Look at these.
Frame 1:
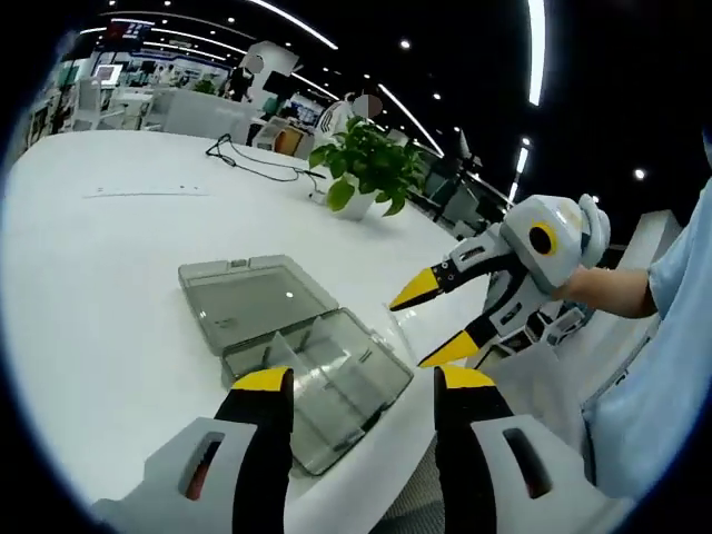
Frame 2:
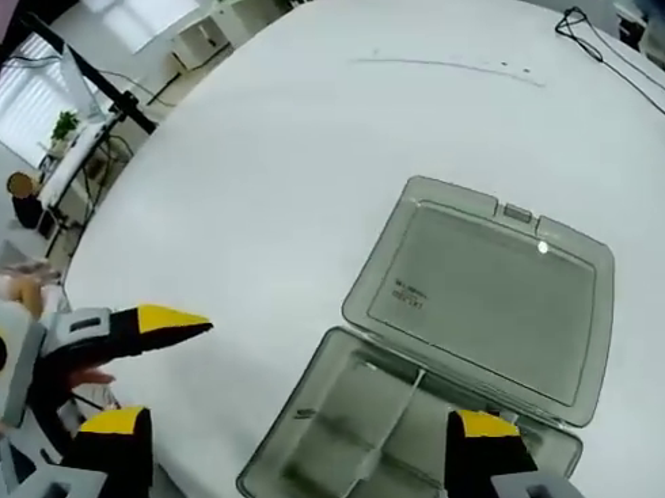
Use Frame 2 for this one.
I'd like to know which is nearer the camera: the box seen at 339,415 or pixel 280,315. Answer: box seen at 339,415
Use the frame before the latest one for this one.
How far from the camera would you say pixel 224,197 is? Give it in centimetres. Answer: 42.0
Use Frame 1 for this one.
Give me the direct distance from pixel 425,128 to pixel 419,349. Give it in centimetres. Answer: 552.2
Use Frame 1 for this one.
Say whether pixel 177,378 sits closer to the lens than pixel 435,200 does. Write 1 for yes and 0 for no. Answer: 1
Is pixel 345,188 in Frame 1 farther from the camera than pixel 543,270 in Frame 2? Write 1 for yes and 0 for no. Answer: 1
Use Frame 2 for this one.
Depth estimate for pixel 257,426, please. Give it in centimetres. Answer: 17.1
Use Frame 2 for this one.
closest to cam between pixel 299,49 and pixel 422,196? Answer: pixel 422,196
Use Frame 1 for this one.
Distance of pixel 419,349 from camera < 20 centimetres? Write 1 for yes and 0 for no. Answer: 0
